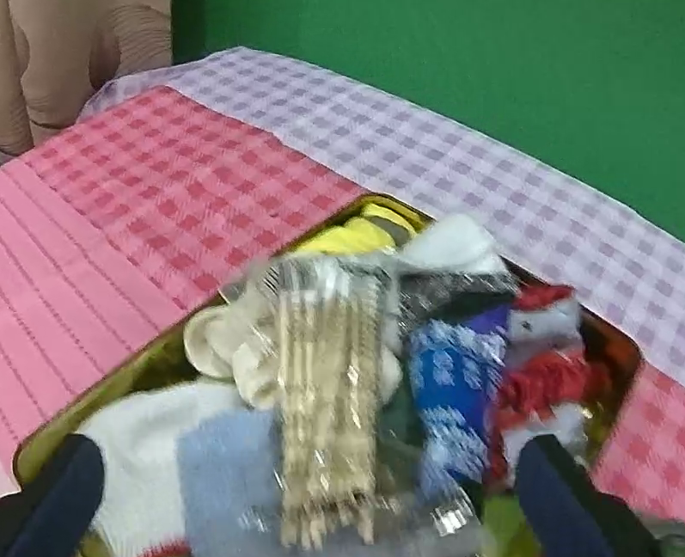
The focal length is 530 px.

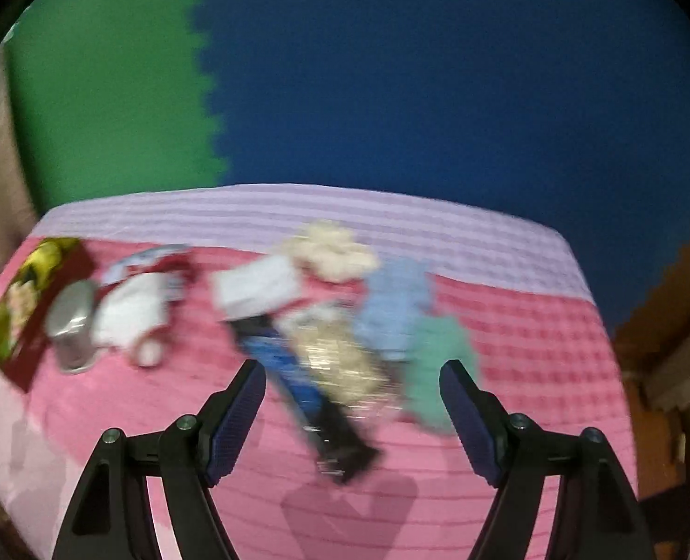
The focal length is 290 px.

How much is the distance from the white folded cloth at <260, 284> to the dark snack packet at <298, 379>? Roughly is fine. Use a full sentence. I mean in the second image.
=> From the white folded cloth at <260, 284> to the dark snack packet at <298, 379> it is 11 centimetres.
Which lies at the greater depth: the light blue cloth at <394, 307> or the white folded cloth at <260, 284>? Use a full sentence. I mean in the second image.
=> Depth comparison of the light blue cloth at <394, 307> and the white folded cloth at <260, 284>: the farther is the white folded cloth.
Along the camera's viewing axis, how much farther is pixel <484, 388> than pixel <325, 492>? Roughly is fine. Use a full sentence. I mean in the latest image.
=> The extra depth of pixel <484, 388> over pixel <325, 492> is 5 centimetres.
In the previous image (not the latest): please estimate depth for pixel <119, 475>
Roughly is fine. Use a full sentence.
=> The camera is separated from pixel <119, 475> by 19 centimetres.
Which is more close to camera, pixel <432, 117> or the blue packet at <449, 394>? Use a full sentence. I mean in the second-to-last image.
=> Out of pixel <432, 117> and the blue packet at <449, 394>, closest to the camera is the blue packet at <449, 394>.
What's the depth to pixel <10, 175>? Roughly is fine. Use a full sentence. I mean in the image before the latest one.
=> Pixel <10, 175> is at a depth of 38 centimetres.
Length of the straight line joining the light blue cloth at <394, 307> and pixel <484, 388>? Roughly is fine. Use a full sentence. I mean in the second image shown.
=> The distance separating the light blue cloth at <394, 307> and pixel <484, 388> is roughly 11 centimetres.
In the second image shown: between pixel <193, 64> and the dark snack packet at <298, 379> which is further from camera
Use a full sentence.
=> From the camera's viewpoint, the farther of pixel <193, 64> and the dark snack packet at <298, 379> is pixel <193, 64>.
